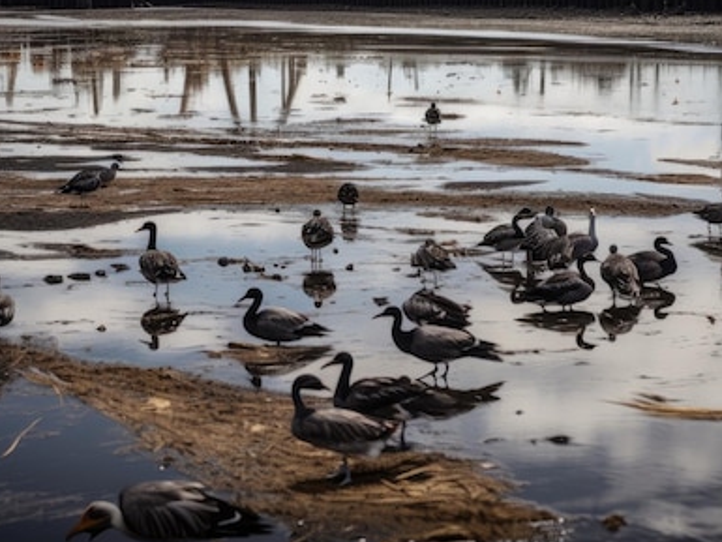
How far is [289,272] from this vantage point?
1404 cm

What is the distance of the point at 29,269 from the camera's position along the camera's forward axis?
14135mm

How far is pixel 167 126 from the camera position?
2759 centimetres

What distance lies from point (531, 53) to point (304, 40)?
49.0 ft

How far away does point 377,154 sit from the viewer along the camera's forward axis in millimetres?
23445

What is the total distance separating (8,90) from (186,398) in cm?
2819

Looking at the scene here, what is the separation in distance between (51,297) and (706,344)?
6.38 m

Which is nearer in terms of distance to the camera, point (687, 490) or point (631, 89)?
point (687, 490)

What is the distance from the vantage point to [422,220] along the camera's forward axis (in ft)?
55.6

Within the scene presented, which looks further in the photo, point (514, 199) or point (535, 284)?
point (514, 199)

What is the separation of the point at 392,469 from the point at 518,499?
101 cm

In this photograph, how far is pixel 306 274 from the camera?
549 inches

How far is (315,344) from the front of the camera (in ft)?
37.2

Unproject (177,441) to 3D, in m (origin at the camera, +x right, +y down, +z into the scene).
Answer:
(-1.25, 1.16, 8.85)

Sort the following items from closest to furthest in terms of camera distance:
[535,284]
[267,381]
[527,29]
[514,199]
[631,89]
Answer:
[267,381] < [535,284] < [514,199] < [631,89] < [527,29]

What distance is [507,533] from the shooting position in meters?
7.30

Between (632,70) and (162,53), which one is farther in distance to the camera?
(162,53)

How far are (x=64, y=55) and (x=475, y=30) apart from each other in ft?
98.4

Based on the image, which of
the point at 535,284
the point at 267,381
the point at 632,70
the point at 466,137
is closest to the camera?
the point at 267,381

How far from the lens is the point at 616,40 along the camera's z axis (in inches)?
2439

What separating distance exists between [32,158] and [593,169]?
975cm

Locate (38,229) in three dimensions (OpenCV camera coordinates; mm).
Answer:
(-4064, -525, 16351)

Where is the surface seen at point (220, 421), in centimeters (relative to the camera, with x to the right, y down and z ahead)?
(-101, 108, 928)
